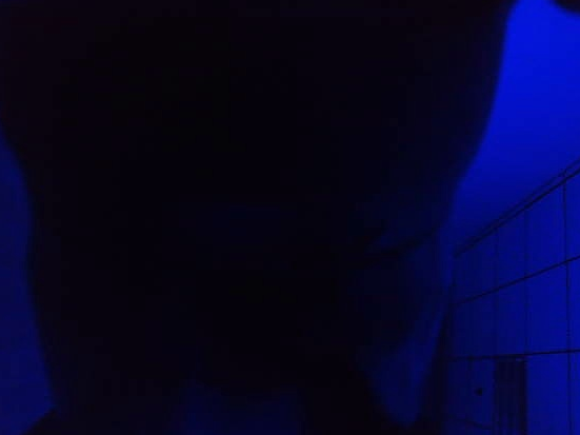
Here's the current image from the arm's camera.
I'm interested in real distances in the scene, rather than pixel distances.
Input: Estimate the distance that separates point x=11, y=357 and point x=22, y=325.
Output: Around 3.3 centimeters.
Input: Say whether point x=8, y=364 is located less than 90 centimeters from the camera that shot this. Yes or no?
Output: Yes.
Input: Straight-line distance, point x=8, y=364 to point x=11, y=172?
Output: Around 19.5 centimeters.
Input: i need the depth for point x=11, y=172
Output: Around 45.4 centimeters.
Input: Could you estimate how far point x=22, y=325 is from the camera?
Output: Around 50.2 centimeters.
